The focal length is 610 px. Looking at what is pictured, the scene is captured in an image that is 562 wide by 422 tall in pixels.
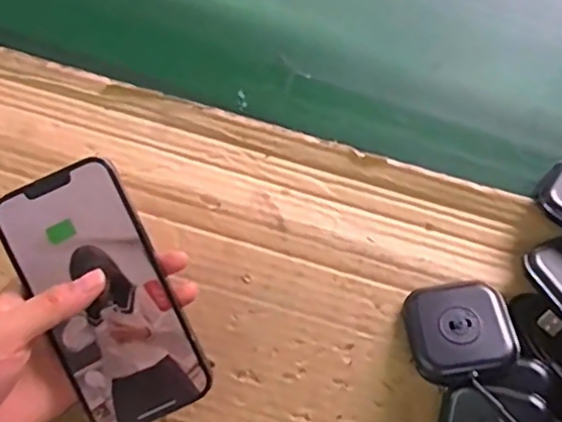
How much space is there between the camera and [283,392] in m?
0.366

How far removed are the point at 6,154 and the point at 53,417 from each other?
0.169m

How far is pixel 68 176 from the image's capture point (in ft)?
1.088

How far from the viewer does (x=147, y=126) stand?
0.413 metres

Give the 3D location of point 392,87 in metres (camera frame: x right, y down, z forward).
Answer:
(0.078, -0.086, 0.420)

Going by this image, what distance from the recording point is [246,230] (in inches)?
15.30

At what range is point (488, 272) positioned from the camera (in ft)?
1.261

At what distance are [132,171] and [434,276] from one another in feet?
0.668

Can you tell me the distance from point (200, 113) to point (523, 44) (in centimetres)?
23.4

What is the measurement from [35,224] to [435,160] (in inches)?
9.90

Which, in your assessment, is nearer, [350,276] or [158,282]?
[158,282]

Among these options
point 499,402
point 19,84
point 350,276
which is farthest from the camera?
point 19,84

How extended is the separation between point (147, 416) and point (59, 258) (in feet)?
0.328

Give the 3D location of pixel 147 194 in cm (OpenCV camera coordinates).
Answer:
(-8.4, -1.1, 38.9)

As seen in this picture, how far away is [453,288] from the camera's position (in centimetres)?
37.0

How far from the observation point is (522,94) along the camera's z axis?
0.414m

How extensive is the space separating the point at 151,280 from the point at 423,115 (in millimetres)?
212

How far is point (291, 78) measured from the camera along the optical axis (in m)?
0.418

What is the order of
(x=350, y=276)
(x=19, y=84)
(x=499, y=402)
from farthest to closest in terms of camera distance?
(x=19, y=84) > (x=350, y=276) > (x=499, y=402)

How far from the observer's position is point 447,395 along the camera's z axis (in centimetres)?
34.6

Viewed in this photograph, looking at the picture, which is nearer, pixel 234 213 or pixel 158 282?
pixel 158 282

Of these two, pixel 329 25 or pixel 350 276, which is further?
pixel 329 25

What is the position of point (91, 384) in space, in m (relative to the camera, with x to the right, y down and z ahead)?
(-0.105, 0.095, 0.342)
